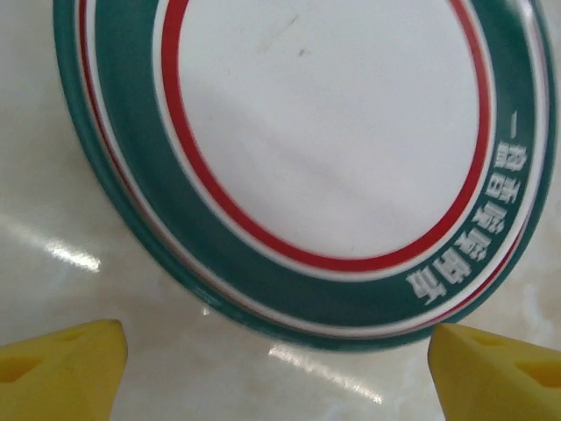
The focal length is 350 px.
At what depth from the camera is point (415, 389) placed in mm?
160

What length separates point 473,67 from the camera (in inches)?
5.83

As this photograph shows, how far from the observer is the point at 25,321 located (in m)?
0.107

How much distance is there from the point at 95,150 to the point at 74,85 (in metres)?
0.017

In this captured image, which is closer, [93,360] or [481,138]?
[93,360]

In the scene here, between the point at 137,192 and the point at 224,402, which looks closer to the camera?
the point at 137,192

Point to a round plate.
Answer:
(333,132)

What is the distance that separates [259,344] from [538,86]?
16.4cm

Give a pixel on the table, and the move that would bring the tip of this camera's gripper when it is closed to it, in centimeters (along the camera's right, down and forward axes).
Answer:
(53, 220), offset (-7.3, -3.2, 1.7)

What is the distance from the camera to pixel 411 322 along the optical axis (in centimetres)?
12.4

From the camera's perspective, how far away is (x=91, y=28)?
90 mm

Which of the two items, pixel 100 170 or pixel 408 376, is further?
pixel 408 376

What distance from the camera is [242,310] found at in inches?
4.03

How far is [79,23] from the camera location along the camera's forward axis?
0.291ft

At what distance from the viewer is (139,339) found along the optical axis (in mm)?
118

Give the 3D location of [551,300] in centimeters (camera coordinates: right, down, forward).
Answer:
(16.1, 5.0, 19.8)

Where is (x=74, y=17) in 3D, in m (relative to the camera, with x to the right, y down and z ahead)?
(-0.052, -0.051, 0.088)

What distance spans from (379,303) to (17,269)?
120mm

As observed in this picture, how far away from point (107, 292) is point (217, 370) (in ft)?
0.160
